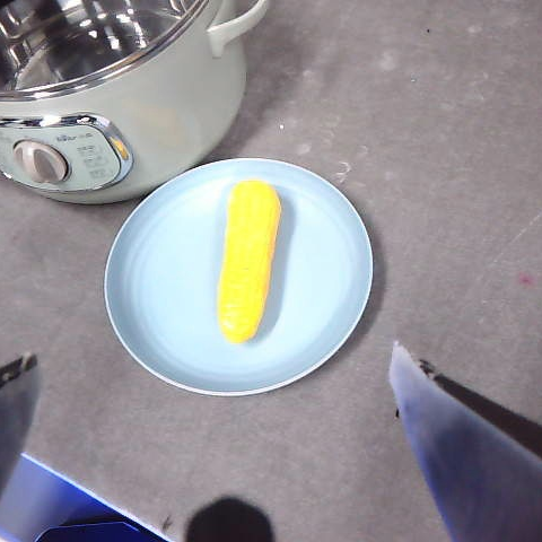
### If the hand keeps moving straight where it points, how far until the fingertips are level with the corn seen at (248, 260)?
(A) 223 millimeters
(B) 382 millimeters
A

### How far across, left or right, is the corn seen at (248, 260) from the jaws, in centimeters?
right by 2.0 centimeters

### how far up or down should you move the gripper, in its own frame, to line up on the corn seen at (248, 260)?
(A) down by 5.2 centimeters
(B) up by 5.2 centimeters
A

